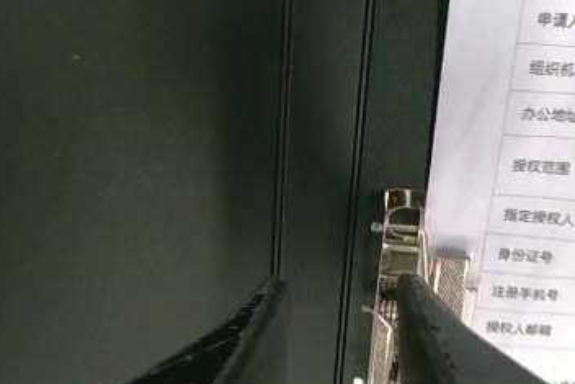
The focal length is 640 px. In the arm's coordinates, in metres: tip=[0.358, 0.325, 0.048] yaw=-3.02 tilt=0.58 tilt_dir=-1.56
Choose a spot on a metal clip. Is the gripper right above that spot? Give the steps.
Metal clip: pixel (402, 221)
Spot straight below the gripper: (337, 245)
Offset right in the picture ~ 0.017 m
Offset up in the picture ~ 0.007 m
Picture right, in the arm's axes = (cos(yaw), sin(yaw)) = (cos(-3.02), sin(-3.02)) = (-0.993, -0.121)
Picture up, in the arm's axes = (-sin(yaw), cos(yaw)) = (0.121, -0.993)
Move = offset right * picture right + offset up * picture up = 0.017 * (-0.993, -0.121) + 0.007 * (0.121, -0.993) = (-0.016, -0.009) m
New position = tip + move = (0.358, 0.325) + (-0.016, -0.009) = (0.342, 0.316) m
Distance to move = sqrt((-0.016)**2 + (-0.009)**2) = 0.018 m
Lined up (within 0.02 m)? 0.018 < 0.02, so yes
